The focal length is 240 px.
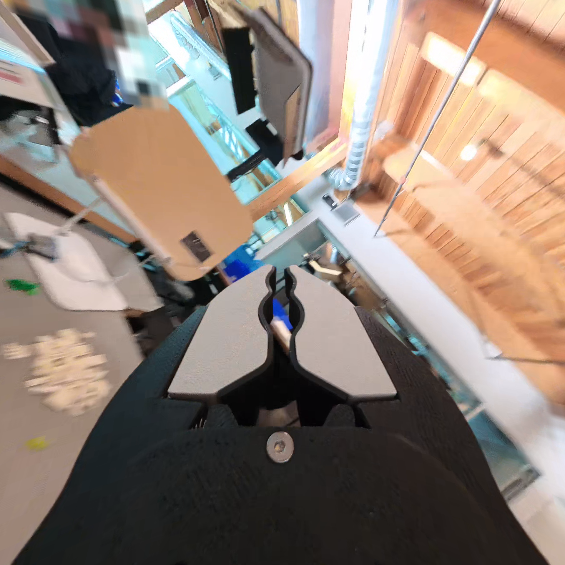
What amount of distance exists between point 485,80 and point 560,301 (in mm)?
2143

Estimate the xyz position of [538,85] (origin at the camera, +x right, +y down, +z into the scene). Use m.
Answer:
(1.652, -1.269, 1.529)

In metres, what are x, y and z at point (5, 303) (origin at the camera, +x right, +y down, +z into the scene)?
(-0.388, 0.030, 0.333)

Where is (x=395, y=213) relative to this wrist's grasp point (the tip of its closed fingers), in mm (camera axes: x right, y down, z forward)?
(1914, -1165, 3886)

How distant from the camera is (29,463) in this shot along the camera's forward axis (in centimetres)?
25.3

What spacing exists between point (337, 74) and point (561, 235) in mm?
2636

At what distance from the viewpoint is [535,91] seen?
152.4cm

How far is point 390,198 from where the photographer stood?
3.926 metres

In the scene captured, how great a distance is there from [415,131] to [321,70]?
135.1 cm

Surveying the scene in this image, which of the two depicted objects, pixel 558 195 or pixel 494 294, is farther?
pixel 494 294

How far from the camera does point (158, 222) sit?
50.6 centimetres

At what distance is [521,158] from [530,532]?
4.337 meters

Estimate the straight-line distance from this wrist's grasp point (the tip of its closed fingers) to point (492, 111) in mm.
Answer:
3017

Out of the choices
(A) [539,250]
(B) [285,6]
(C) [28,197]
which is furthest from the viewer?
(B) [285,6]

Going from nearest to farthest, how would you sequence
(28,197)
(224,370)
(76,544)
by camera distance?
(76,544)
(224,370)
(28,197)

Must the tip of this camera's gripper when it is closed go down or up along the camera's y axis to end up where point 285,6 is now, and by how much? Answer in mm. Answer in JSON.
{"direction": "up", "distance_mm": 3850}

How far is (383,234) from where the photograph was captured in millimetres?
4047

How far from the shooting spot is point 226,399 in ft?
0.211

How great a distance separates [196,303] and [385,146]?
9.741ft

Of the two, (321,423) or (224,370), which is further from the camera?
(321,423)

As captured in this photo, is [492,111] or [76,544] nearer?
[76,544]

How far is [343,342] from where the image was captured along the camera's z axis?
79 millimetres

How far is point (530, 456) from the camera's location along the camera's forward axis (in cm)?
306.7

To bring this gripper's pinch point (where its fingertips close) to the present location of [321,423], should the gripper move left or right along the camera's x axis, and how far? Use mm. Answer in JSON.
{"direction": "right", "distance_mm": 196}

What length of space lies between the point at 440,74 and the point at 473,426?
450.7 cm

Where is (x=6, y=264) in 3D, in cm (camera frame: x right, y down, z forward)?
(-43.2, -2.8, 37.1)

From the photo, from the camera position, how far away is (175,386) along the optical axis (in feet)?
0.216
